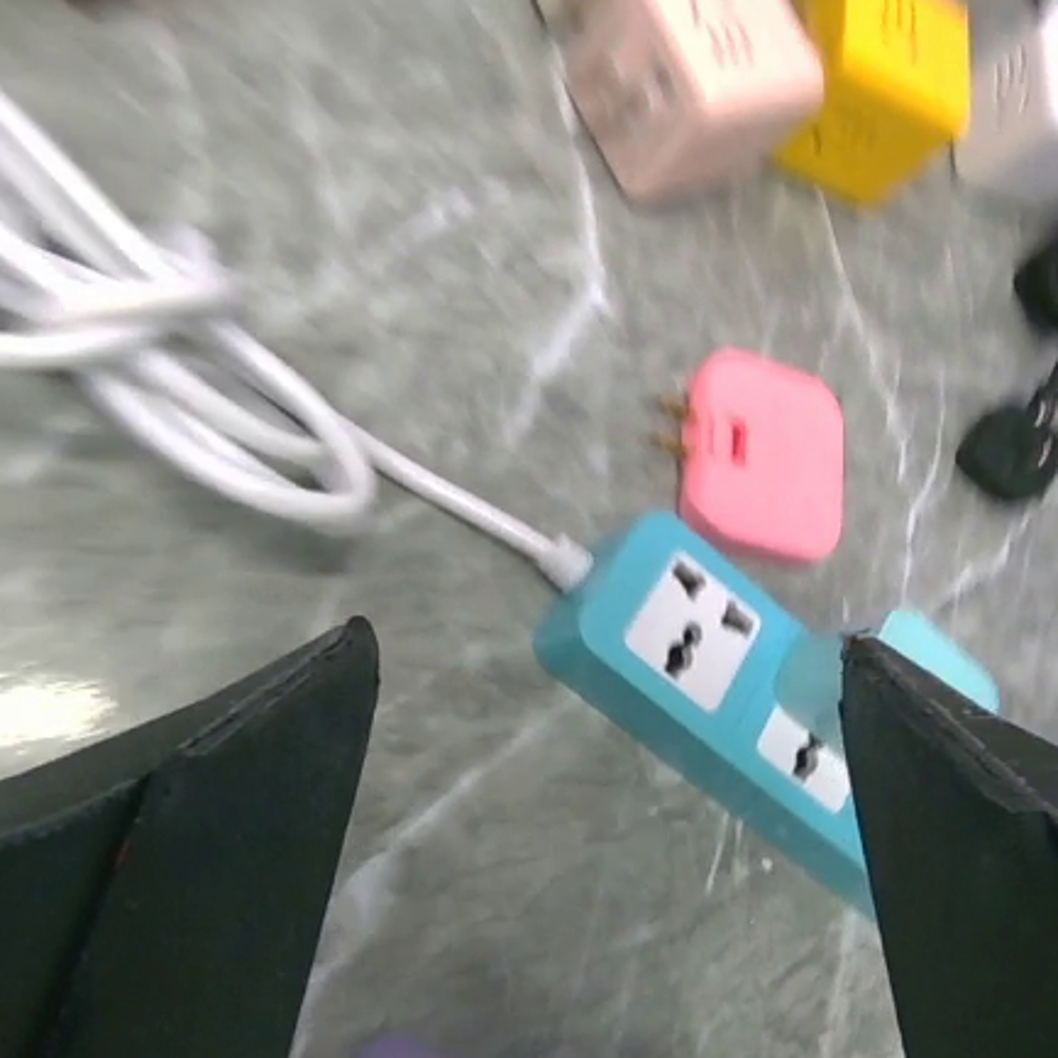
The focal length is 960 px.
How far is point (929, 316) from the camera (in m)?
0.395
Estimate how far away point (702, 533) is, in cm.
30.4
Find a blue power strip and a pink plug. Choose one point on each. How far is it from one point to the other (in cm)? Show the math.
Blue power strip: pixel (665, 641), depth: about 26.1 cm
Pink plug: pixel (692, 67), depth: about 28.7 cm
Difference in the image plane: about 17.0 cm
Depth difference = 28.7 - 26.1 = 2.6 cm
Straight-line distance = sqrt(difference in the image plane^2 + depth difference^2) = sqrt(17.0^2 + 2.6^2) = 17.2 cm
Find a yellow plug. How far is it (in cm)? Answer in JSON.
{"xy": [888, 32], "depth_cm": 33.2}
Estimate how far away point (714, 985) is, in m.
0.275
